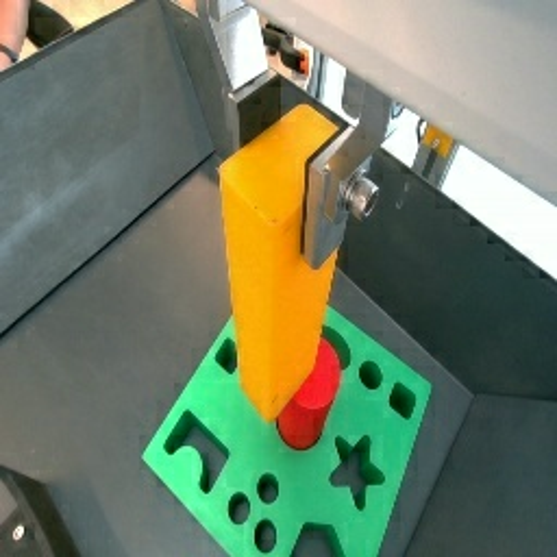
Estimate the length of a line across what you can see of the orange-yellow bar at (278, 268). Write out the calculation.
Actual size ≈ 16.5 cm
Edges: (276, 123), (281, 408)
Size in pixels = √((281 − 276)² + (408 − 123)²) = 285 px
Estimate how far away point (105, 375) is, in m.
0.43
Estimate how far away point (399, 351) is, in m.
0.46
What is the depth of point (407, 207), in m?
0.41
